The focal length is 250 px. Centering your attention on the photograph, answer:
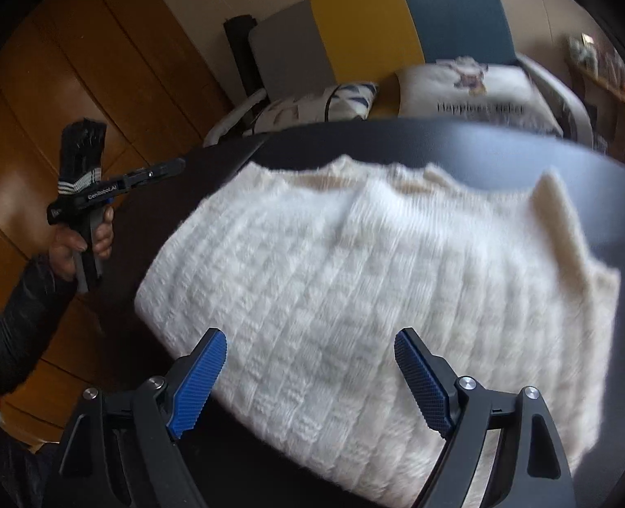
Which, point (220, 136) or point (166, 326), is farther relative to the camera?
point (220, 136)

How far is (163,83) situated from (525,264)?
66.55 inches

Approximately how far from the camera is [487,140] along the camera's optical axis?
248 millimetres

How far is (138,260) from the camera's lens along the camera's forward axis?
0.414m

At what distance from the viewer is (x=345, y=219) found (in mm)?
194

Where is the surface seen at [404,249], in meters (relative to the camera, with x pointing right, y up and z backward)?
(0.060, 0.004, -0.158)

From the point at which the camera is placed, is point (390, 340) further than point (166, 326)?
No

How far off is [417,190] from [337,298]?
13.3 cm

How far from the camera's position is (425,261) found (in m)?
0.147

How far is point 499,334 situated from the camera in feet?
0.337

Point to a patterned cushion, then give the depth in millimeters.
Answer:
[312, 106], 766 millimeters

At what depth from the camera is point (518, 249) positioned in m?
0.134

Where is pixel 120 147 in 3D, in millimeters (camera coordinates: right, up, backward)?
(-975, 559, -924)

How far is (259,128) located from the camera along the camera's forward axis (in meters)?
0.880

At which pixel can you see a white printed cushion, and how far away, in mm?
(476, 92), 495 mm

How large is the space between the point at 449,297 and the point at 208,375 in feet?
0.423

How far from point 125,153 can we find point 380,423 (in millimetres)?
1447

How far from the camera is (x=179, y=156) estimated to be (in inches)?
49.14

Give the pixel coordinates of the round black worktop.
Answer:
(456, 149)

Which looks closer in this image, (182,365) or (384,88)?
(182,365)
